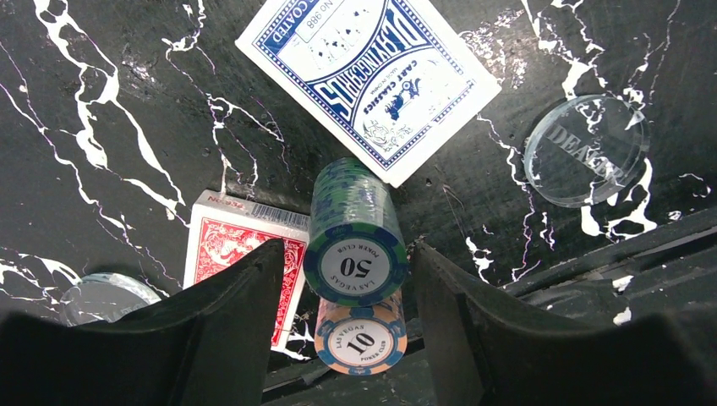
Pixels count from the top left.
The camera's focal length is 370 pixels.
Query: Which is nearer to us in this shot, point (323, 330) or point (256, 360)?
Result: point (256, 360)
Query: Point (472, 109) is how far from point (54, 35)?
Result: about 19.0 cm
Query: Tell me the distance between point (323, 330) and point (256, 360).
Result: about 4.6 cm
